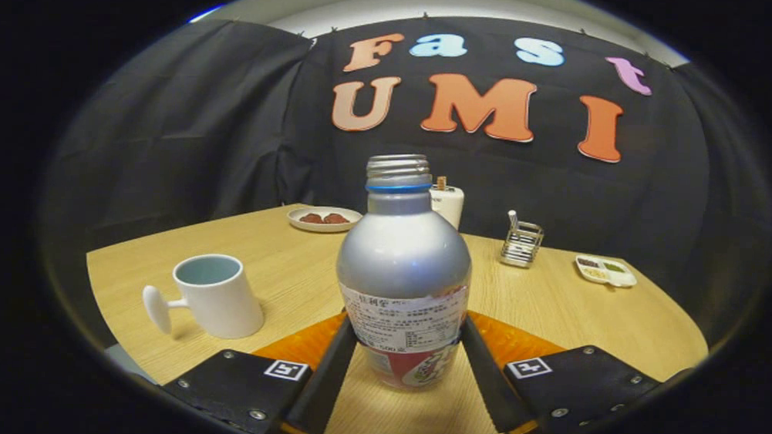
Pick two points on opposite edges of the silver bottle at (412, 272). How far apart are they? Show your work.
Real size ≈ 5.9 cm
Edge pixels: (337, 272), (470, 272)
Apparent size = 470 - 337 = 133 px
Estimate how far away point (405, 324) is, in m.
0.105
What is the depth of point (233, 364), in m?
0.067
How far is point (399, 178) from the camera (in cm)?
9.8
